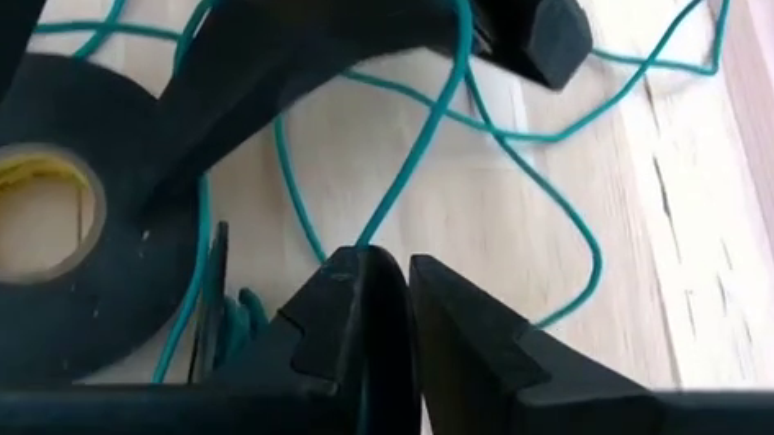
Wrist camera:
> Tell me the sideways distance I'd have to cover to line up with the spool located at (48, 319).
From here, 0.079 m to the left.
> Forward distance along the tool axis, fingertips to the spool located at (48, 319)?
0.009 m forward.
